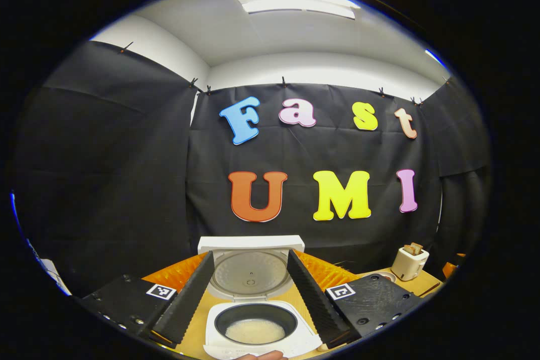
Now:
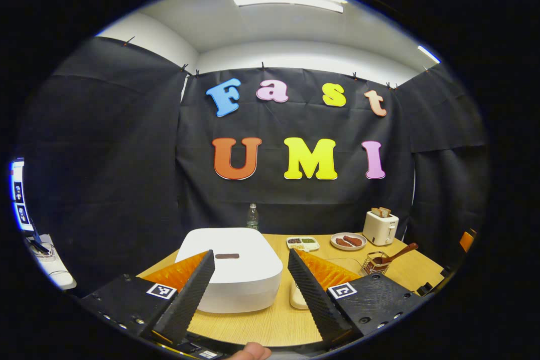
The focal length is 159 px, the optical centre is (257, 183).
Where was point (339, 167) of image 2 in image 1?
[373, 204]
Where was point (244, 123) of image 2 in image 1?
[265, 153]
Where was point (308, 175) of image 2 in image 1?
[341, 215]
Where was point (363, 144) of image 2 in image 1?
[397, 174]
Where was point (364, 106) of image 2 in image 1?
[396, 128]
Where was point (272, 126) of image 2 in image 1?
[299, 156]
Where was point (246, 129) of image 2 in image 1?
[268, 161]
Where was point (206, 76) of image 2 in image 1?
[218, 93]
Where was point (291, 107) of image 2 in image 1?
[320, 133]
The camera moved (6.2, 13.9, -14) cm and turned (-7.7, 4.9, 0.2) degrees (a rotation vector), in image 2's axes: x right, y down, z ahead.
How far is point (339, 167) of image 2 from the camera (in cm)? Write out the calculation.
In image 1: (373, 204)
Lens distortion: too large to triangulate
Depth ≈ 92.6 cm
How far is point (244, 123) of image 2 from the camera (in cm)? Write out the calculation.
In image 1: (265, 153)
Lens distortion: too large to triangulate
Depth ≈ 97.1 cm
